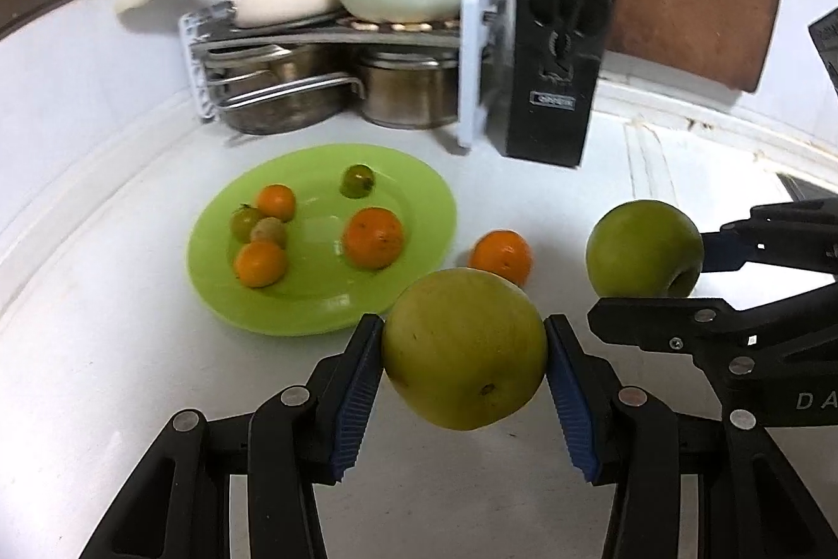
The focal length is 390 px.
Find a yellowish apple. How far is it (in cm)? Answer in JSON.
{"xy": [465, 348], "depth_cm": 9.6}
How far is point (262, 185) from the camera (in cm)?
32.8
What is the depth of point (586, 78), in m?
0.336
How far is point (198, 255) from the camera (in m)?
0.248
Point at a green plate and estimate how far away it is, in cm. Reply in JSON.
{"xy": [323, 294], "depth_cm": 24.5}
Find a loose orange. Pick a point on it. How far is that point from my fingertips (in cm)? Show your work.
Where the fingertips would meet: at (462, 324), depth ≈ 13.1 cm
Loose orange: at (502, 256), depth ≈ 24.4 cm
Forward = object depth - fingertip depth = 24.4 - 13.1 = 11.3 cm
Right of the fingertips ≈ 2.5 cm
Down from the fingertips ≈ -1.4 cm
Distance = √(forward² + right² + down²) = √(11.3² + 2.5² + (-1.4)²) = 11.7 cm
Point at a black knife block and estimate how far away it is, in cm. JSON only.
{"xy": [556, 73], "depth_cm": 34.2}
